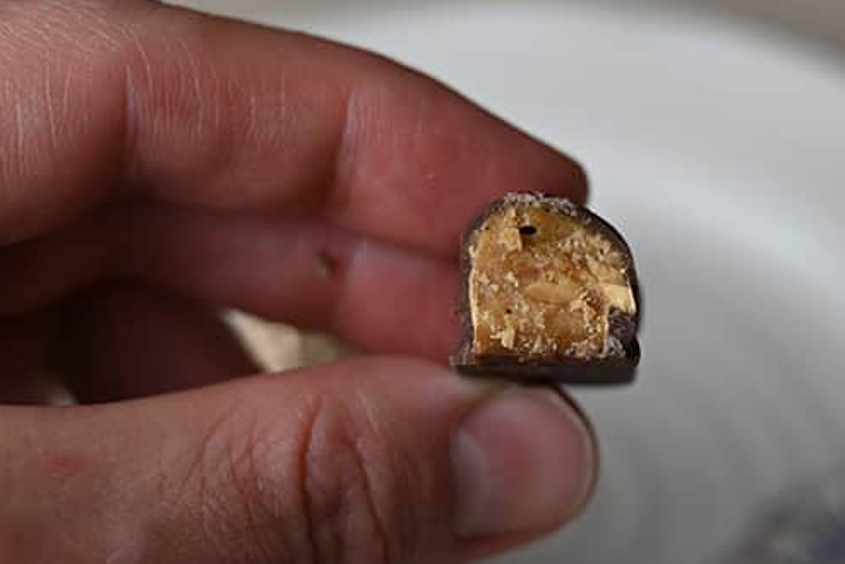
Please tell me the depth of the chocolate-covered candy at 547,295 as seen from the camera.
30.3 centimeters
